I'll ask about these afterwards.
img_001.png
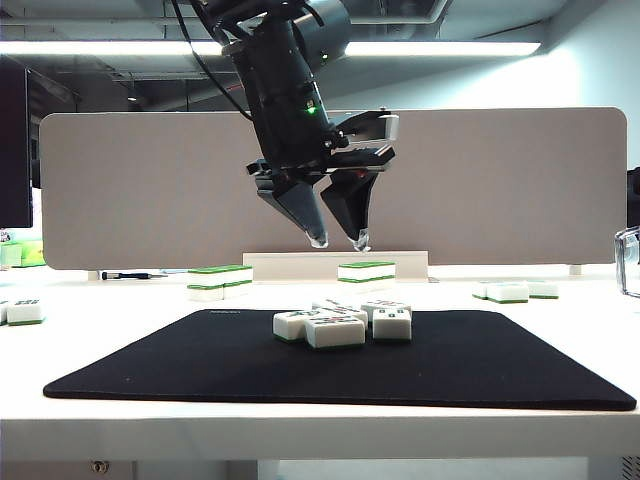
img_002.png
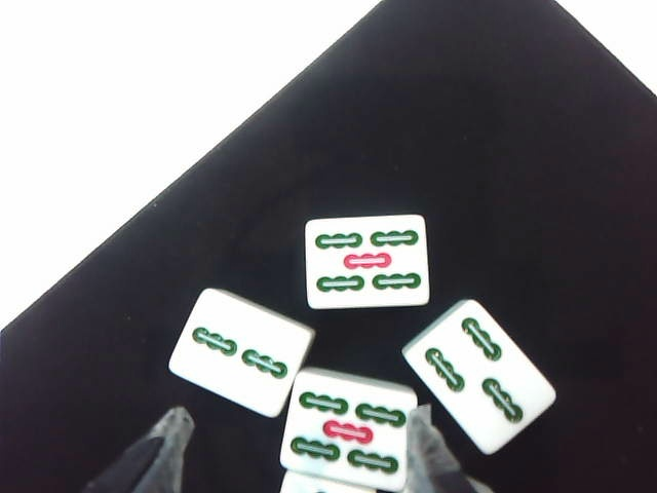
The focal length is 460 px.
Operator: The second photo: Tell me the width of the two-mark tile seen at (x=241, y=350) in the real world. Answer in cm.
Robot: 4.4 centimeters.
